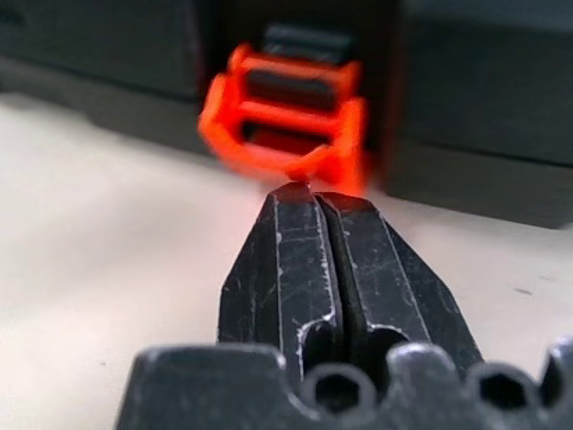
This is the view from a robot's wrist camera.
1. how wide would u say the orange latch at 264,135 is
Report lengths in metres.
0.030
